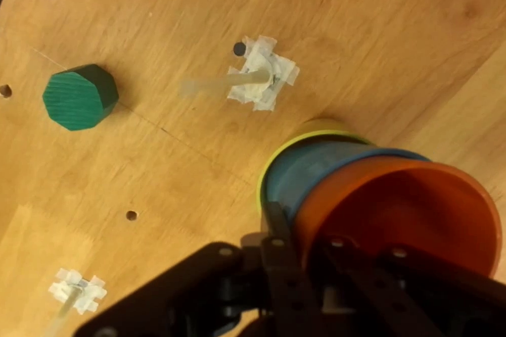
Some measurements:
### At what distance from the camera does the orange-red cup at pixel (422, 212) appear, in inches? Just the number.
7.1

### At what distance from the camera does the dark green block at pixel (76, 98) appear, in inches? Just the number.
9.3

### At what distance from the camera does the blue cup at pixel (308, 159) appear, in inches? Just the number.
7.1

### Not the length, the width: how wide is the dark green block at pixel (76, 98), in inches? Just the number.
1.9

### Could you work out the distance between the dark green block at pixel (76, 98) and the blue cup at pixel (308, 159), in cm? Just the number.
15.1

